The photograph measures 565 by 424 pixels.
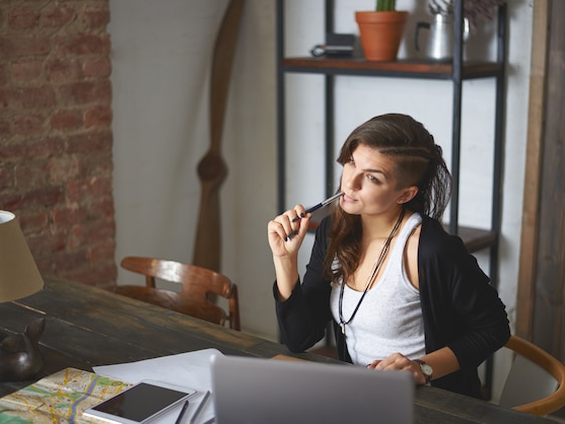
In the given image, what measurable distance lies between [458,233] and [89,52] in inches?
60.6

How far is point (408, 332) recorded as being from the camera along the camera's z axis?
2079 mm

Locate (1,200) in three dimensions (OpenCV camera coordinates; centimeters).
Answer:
(-100, -4, 320)

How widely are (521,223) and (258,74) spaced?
1.37 m

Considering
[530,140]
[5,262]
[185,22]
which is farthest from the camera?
[185,22]

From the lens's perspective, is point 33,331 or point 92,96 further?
point 92,96

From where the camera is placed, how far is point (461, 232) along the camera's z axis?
3.33m

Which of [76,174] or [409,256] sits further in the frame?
[76,174]

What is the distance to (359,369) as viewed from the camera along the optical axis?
131cm

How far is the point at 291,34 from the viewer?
3851mm

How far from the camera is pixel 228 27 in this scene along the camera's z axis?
389 cm

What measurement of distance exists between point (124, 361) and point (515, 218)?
1.79m

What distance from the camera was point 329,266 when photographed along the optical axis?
2151 mm

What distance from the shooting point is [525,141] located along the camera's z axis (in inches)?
127

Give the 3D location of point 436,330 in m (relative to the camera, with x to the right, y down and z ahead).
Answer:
(0.35, 0.27, 2.05)

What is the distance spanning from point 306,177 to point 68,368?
2.08m

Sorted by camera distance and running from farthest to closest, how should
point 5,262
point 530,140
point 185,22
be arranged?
point 185,22
point 530,140
point 5,262

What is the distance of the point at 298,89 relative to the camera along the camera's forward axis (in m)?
3.88

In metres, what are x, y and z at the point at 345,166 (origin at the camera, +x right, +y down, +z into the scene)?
(0.14, -0.10, 2.05)

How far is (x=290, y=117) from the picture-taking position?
394 centimetres

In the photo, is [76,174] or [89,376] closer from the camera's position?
[89,376]

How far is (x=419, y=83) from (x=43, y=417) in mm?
2175

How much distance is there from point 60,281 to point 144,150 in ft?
3.79
